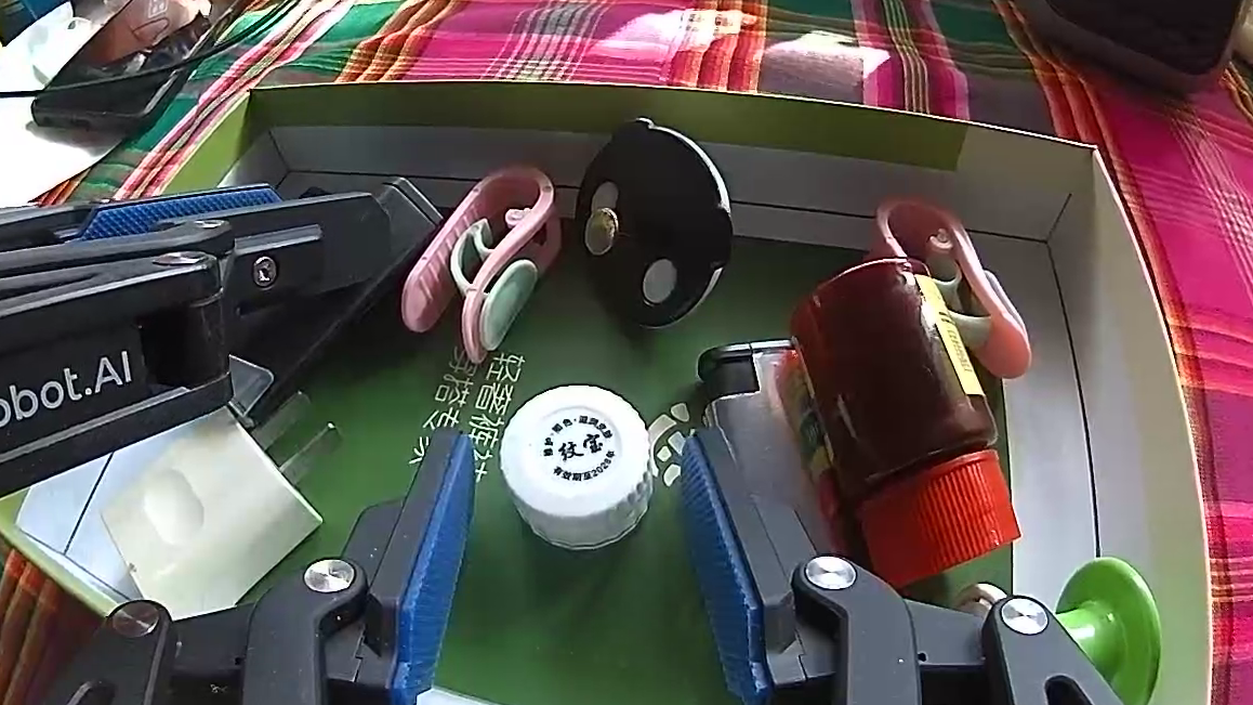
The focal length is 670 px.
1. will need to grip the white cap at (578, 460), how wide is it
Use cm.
2.5 centimetres or so.
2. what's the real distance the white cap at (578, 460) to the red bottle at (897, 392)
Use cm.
About 5.6 centimetres.
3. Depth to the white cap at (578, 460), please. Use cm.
11.1 centimetres or so.
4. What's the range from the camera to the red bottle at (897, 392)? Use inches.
Approximately 4.0 inches.
